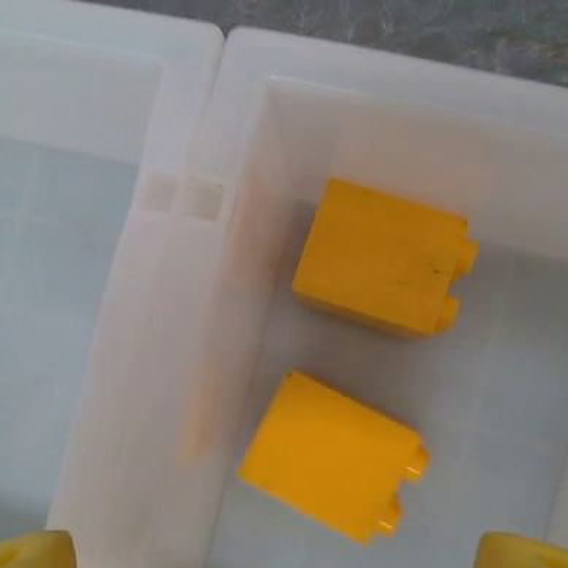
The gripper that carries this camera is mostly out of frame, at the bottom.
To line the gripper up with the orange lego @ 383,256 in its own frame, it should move 2.8 centimetres to the right and 2.9 centimetres up.
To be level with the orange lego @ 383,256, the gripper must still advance 7.4 centimetres.
